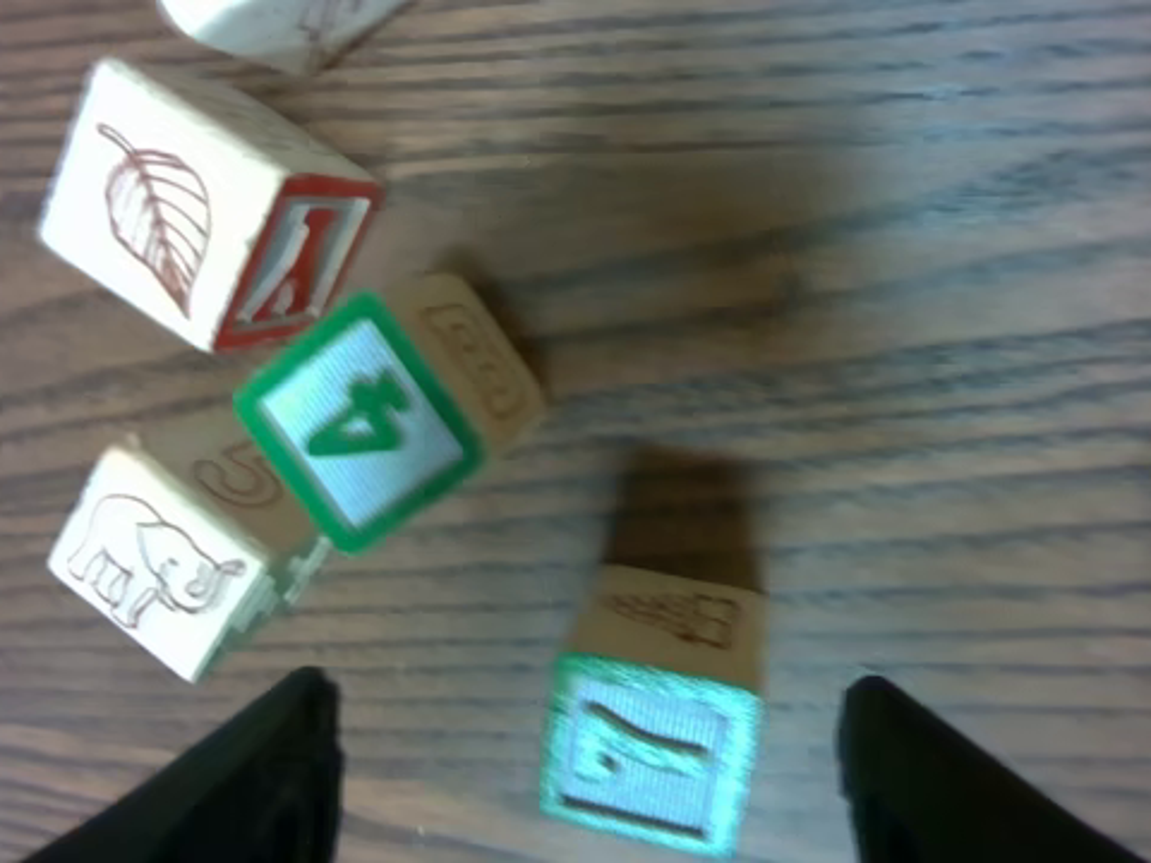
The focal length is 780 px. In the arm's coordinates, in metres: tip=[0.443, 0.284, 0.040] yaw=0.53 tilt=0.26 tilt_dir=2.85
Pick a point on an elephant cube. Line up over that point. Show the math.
Elephant cube: at (655, 672)
Where the gripper would land: (628, 646)
Error right in the picture ≈ 0.004 m
Error up in the picture ≈ -0.001 m
Picture right, in the arm's axes = (cos(yaw), sin(yaw)) = (cos(0.53), sin(0.53)) = (0.863, 0.506)
Picture up, in the arm's axes = (-sin(yaw), cos(yaw)) = (-0.506, 0.863)
Move = error right × picture right + error up × picture up = 0.004 × (0.863, 0.506) + (-0.001) × (-0.506, 0.863) = (0.004, 0.001) m
New position = tip + move = (0.443, 0.284) + (0.004, 0.001) = (0.447, 0.285) m
Length of the move = √(0.004² + 0.001²) = 0.004 m
Lined up already (within 0.02 m)? 0.004 < 0.02, so yes
